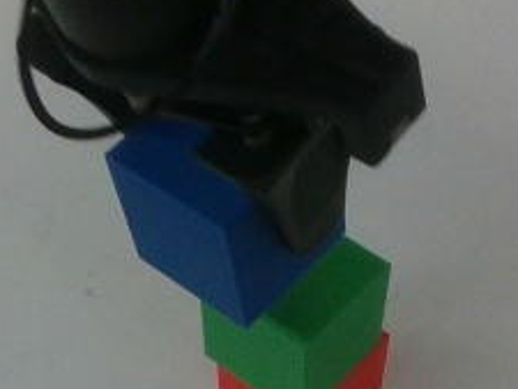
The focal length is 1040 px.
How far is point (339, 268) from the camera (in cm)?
38.0
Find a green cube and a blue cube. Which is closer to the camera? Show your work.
Green cube: at (302, 346), depth ≈ 36.8 cm
Blue cube: at (206, 238), depth ≈ 30.4 cm
Compare the depths: 30.4 < 36.8
Closer: blue cube
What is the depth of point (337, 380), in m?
0.407
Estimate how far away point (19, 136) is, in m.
0.568
